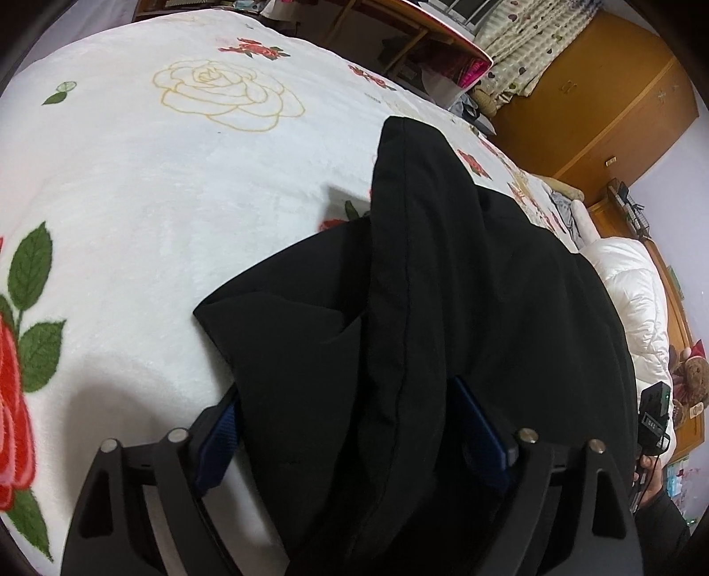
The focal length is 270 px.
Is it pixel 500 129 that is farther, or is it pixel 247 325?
pixel 500 129

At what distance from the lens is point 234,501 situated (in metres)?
0.080

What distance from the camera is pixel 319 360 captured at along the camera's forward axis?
97 millimetres

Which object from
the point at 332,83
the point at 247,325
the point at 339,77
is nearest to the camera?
the point at 247,325

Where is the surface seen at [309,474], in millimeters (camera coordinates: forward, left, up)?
(83, 15, -61)

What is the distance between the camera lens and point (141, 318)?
0.092 m

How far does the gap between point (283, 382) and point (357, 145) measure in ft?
0.854

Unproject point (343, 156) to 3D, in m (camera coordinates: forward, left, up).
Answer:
(0.232, 0.007, 0.141)

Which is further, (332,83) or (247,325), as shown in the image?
(332,83)

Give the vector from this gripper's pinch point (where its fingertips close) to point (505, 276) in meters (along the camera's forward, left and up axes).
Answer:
(0.003, -0.086, 0.050)

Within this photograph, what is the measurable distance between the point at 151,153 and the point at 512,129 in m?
1.832

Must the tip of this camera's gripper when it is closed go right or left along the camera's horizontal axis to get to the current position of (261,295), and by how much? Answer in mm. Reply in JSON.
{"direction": "left", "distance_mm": 37}

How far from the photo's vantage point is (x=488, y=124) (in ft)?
3.754

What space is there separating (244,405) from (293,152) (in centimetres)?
19.5

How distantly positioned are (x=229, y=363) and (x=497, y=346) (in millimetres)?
123

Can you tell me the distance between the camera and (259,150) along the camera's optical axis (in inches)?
7.02

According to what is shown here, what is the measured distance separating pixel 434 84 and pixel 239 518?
55.71 inches

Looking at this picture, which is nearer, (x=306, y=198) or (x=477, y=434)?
(x=477, y=434)

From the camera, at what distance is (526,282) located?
0.131 m

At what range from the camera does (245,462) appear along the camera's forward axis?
9.1 cm

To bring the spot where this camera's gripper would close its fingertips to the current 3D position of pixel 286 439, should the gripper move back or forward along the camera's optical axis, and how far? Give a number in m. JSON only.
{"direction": "back", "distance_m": 0.046}

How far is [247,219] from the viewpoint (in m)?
0.145

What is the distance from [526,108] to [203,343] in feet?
6.355

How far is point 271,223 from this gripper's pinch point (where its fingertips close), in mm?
99

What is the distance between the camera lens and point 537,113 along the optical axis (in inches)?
39.89

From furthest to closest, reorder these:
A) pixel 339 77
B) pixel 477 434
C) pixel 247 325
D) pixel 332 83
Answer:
1. pixel 339 77
2. pixel 332 83
3. pixel 247 325
4. pixel 477 434

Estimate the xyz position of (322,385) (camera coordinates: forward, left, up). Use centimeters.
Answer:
(9.2, 1.0, -2.8)
